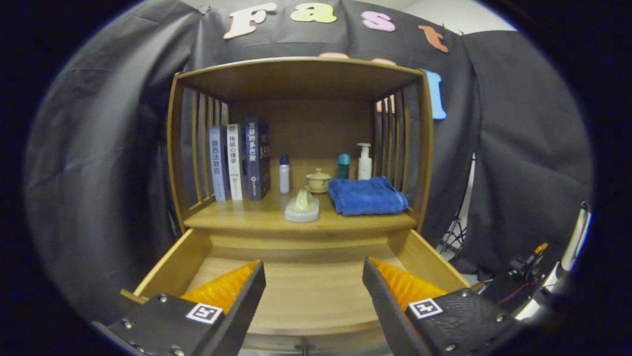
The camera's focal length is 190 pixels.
(1) Measure the counter at [261, 216] to the spot at pixel [384, 85], straight line.
(a) 34.9 centimeters
(b) 102.5 centimeters
(c) 49.9 centimeters
(d) 71.5 centimeters
Solution: (c)
(2) how far away is the counter at [261, 216] from the camera in this shot
(a) 42.8 centimeters
(b) 19.9 centimeters
Solution: (a)
(3) What distance separates the spot at pixel [359, 105] from the camera?
(a) 132.1 centimeters
(b) 67.2 centimeters
Solution: (b)
(4) Between the spot at pixel [223, 197] and the spot at pixel [333, 194], what's the distance?
(a) 92.1 centimeters
(b) 33.0 centimeters
(c) 55.1 centimeters
(d) 19.8 centimeters
Solution: (b)
(5) Give me the range from the camera to the spot at pixel [384, 85].
(a) 19.7 centimeters
(b) 44.8 centimeters
(c) 29.7 centimeters
(d) 13.1 centimeters
Solution: (b)
